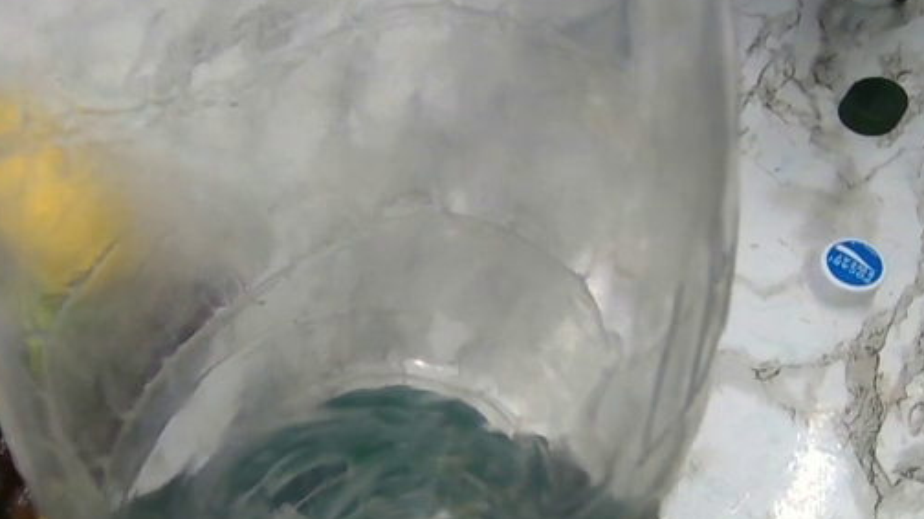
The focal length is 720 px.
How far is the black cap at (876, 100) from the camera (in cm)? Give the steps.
True size ~ 3.1 cm
Opposite edges: (856, 131), (890, 81)
Apparent size = sqrt((890 - 856)**2 + (131 - 81)**2) = 60 px
Distance from the camera = focal length * true size / apparent size = 720 * 3.1 / 60 = 37.2 cm
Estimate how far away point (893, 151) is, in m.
0.37
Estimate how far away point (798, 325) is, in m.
0.34
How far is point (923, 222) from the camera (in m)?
0.35
